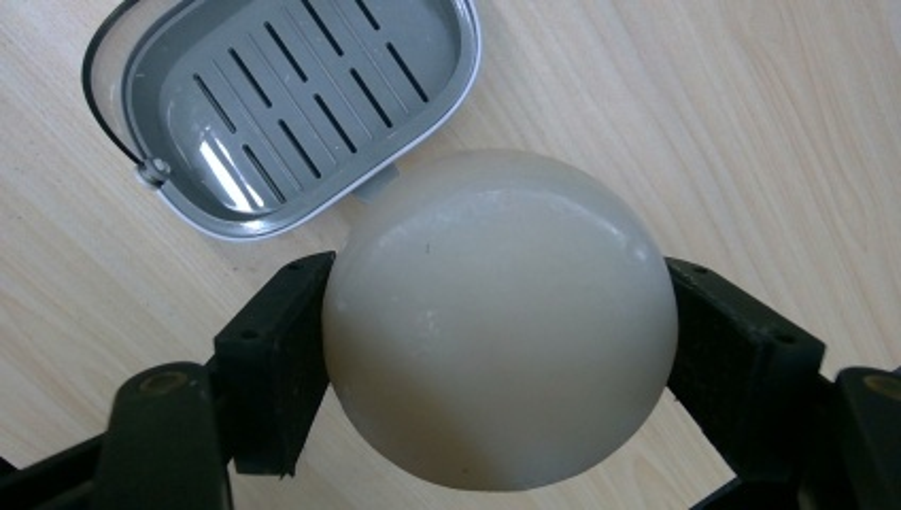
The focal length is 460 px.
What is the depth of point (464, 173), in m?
0.076
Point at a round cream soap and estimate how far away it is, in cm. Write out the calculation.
Pixel: (498, 313)
Edges: (324, 320), (676, 320)
Span in the image = 676 − 324 = 352 px
True span ≈ 6.3 cm
Distance from the camera = focal length × true span ÷ span in the image = 460 × 6.3 ÷ 352 = 8.2 cm
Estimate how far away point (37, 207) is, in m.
0.200
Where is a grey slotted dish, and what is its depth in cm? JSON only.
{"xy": [260, 98], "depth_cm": 18.9}
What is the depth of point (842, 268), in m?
0.260
